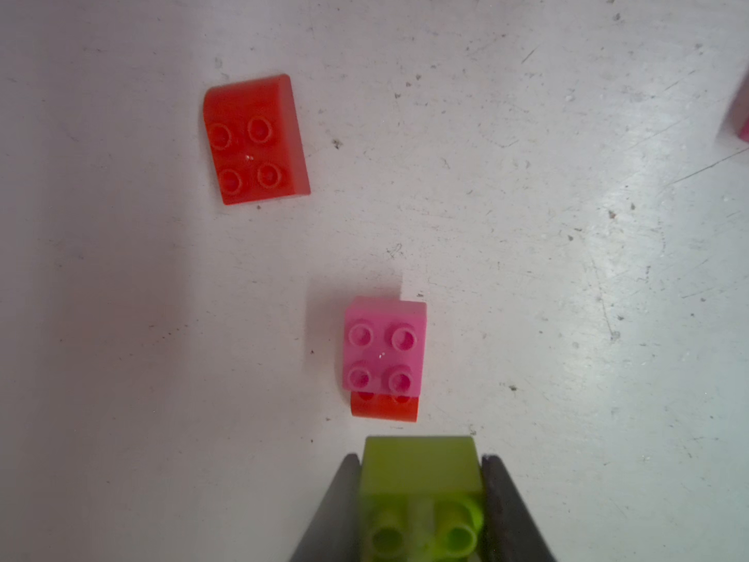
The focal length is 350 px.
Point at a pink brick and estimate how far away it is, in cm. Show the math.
Position in the image: (384, 324)
Opposite edges: (344, 343), (424, 350)
Size in the image = √((424 - 344)² + (350 - 343)²) = 80 px
True size ≈ 3.3 cm
Distance = focal length · true size / size in the image = 350 · 3.3 / 80 = 14.4 cm
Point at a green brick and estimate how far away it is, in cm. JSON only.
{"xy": [421, 476], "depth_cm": 8.6}
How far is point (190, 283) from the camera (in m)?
0.17
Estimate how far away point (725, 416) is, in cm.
17.6
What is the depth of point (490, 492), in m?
0.08
